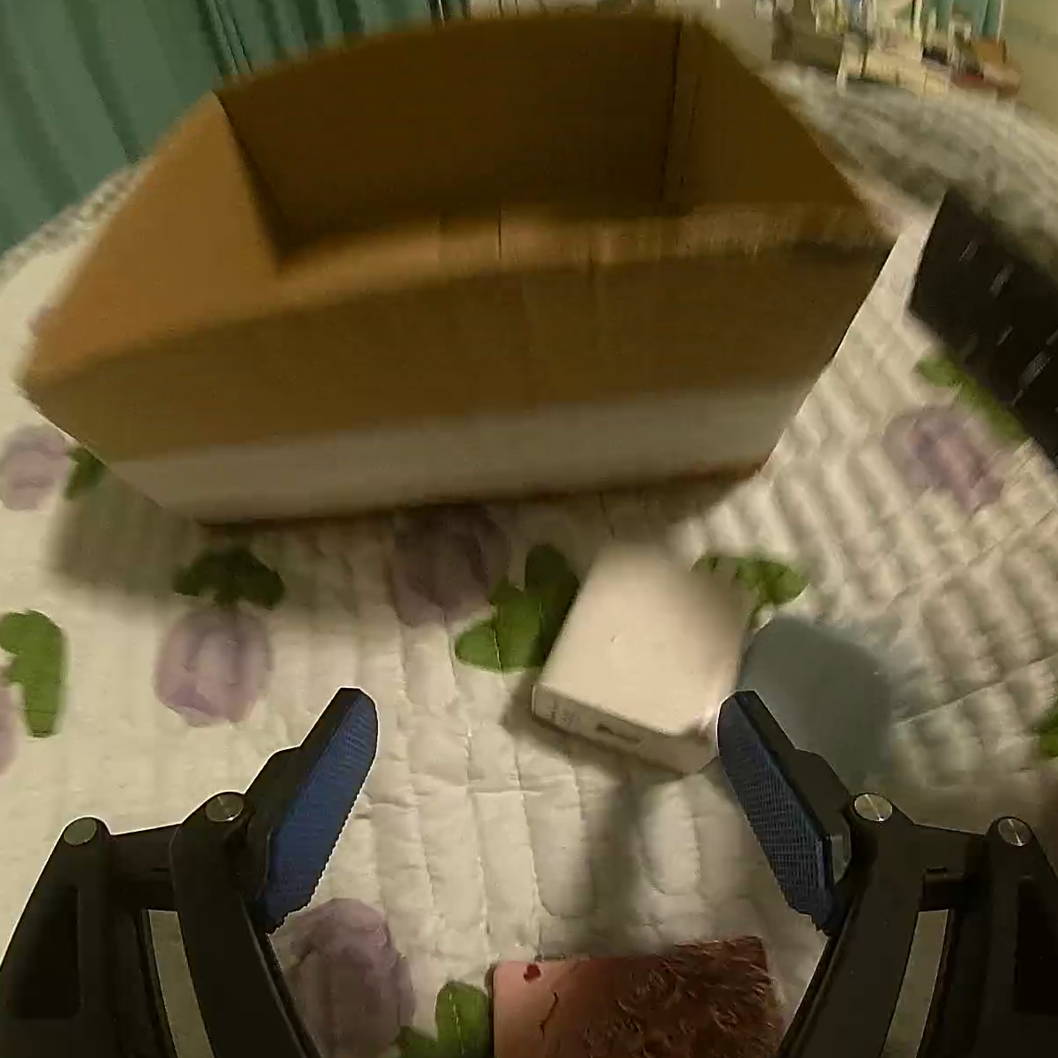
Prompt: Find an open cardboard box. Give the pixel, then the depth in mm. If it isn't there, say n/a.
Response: (424, 337), 98 millimeters

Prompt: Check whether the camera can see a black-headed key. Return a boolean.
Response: False

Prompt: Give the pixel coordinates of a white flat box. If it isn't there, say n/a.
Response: (646, 667)

